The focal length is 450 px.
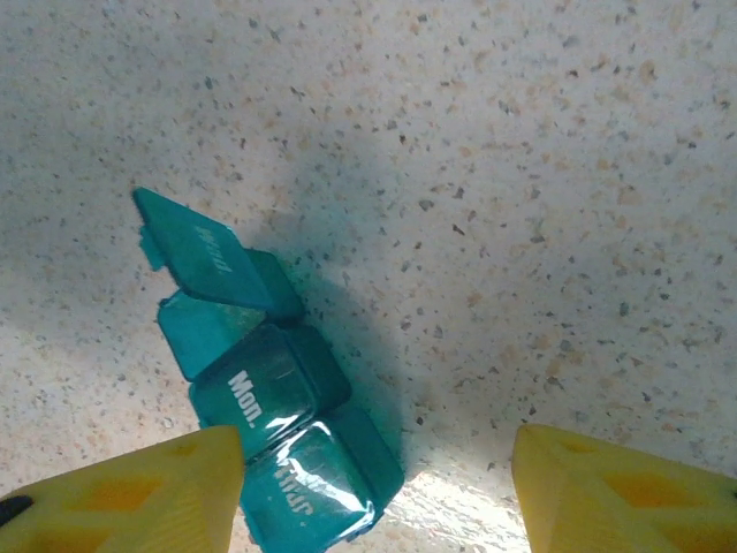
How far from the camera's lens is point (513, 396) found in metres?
0.12

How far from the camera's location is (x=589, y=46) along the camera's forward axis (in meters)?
0.11

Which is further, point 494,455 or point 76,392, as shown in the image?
point 76,392

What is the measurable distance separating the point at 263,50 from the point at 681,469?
163mm

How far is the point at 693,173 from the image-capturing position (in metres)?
0.10

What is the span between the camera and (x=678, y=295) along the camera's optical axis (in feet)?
0.34

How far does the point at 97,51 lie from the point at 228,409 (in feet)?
0.56

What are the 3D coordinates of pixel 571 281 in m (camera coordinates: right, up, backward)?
(0.050, 0.000, -0.112)

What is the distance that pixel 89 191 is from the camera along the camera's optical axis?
0.19 m

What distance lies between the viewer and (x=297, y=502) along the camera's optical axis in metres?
0.12

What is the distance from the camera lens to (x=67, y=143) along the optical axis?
0.655 ft

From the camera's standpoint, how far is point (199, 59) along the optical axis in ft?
0.55

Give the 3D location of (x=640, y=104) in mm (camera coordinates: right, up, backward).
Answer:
(65, 42, -106)

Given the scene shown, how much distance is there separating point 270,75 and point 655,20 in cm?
11.3

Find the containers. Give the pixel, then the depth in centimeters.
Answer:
[271, 403], 12.0 centimeters

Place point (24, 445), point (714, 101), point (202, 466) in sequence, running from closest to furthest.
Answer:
point (202, 466) → point (714, 101) → point (24, 445)

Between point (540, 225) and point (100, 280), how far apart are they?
17.3 cm

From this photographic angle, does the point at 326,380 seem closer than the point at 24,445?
Yes
